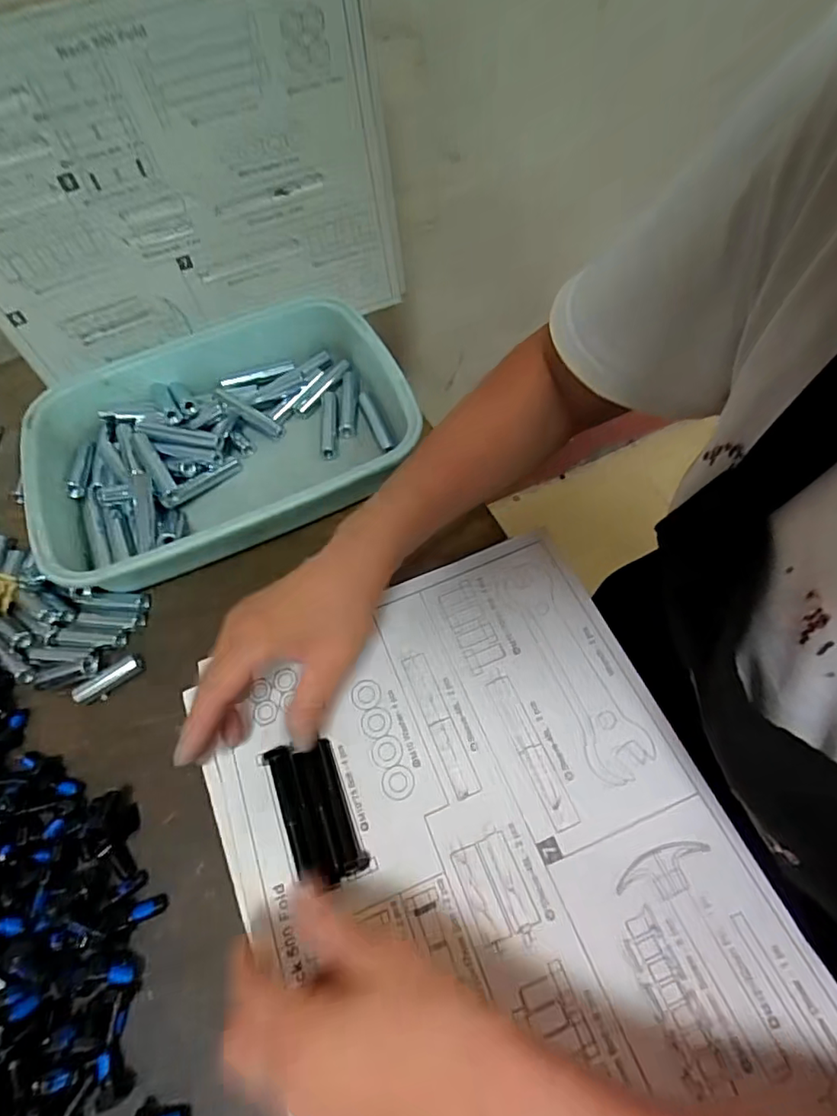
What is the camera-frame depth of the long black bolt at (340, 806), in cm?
35.2
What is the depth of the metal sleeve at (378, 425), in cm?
51.8
